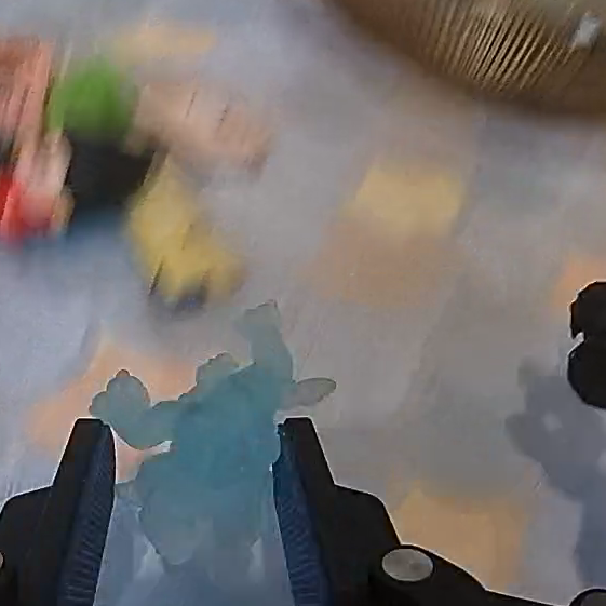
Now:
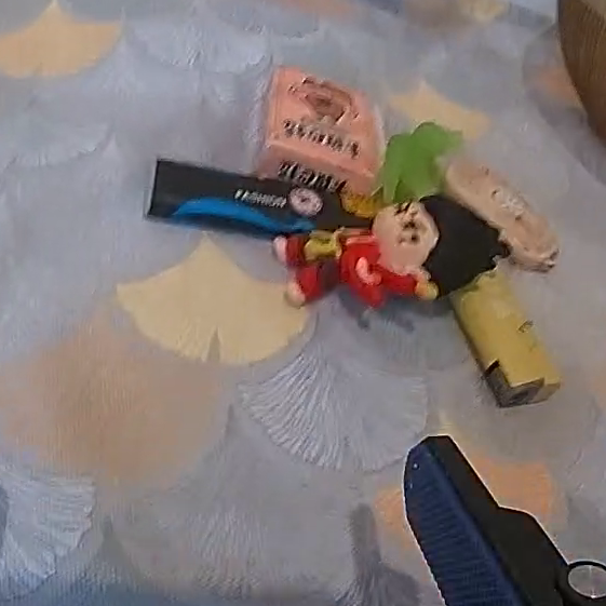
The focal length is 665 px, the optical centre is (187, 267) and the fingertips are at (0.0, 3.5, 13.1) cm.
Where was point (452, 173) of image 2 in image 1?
[148, 92]
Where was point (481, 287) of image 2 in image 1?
[153, 197]
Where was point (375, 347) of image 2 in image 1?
[38, 275]
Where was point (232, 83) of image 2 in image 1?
out of view
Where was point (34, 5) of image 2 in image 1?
out of view
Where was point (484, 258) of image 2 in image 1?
[135, 168]
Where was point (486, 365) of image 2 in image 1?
[152, 273]
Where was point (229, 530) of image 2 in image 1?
out of view
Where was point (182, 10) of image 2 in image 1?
out of view
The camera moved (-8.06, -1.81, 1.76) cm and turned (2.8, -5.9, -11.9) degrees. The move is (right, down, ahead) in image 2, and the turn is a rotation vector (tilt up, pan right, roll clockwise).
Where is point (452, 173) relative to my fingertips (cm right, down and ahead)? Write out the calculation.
Match in image 1: (148, 92)
Lens distortion: too large to triangulate
Estimated depth ≈ 24.7 cm
Right of the camera ≈ 10.5 cm
Down from the camera ≈ -3.7 cm
From the fingertips = (right, down, depth) − fingertips = (10.5, -3.7, 24.7) − (0.0, 3.5, 13.1) = (10.5, -7.2, 11.6) cm
Would the fingertips close on that exact spot? no
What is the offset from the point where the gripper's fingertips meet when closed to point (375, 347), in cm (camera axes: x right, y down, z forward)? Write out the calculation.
Match in image 1: (38, 275)
Lens distortion: small
Without the rotation = (38, 275) rotated by (-2.8, 5.9, 11.9) degrees = (106, 284)
Disparity in x = 106 − 375 = -269 px
Pixels from centre = 106 − 187 = -81 px
Depth = (focal length × move right − pixels from centre × move ahead) / disparity = (665 × (-8.06) − (-81) × 1.76) / (-269) = (-5359.9 − (-142.56)) / (-269) = -5217.34 / (-269) = 19.4 cm
Right of the camera ≈ 5.7 cm
Down from the camera ≈ 2.4 cm
From the fingertips = (right, down, depth) − fingertips = (5.7, 2.4, 19.4) − (0.0, 3.5, 13.1) = (5.7, -1.1, 6.3) cm
Would the fingertips close on that exact spot? no
